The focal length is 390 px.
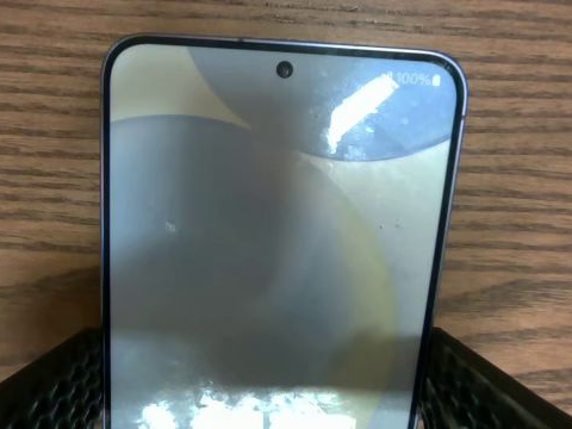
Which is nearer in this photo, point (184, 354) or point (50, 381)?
point (50, 381)

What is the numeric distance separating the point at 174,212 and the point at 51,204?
33mm

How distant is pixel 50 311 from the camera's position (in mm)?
91

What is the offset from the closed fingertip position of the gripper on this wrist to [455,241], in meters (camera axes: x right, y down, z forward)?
(0.050, -0.027, 0.003)

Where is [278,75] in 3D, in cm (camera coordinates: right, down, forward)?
(-0.2, -2.7, 7.7)

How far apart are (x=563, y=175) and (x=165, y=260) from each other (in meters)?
0.10

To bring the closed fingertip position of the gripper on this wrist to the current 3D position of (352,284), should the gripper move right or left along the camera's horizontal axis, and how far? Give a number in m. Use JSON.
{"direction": "right", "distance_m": 0.023}

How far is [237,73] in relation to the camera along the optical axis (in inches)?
2.99

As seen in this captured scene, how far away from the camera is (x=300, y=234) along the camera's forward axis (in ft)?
0.27

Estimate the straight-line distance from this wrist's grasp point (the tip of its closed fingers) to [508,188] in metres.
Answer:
0.07

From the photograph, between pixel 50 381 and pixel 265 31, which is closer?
pixel 50 381

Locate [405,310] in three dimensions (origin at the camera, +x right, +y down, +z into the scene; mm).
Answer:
(26, 21, 88)

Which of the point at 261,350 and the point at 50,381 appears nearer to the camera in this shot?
the point at 50,381

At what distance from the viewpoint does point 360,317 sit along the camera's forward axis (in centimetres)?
8.7

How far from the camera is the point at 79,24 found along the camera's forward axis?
0.08 meters

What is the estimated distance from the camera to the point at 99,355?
8.2 cm

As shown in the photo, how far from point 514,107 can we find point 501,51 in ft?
0.04

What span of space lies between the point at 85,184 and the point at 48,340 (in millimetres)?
41

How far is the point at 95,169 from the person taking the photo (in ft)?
0.28

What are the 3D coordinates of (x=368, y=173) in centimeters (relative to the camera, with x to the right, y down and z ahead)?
(1.7, -0.8, 8.2)

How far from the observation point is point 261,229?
82 mm

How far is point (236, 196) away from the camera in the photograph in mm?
80
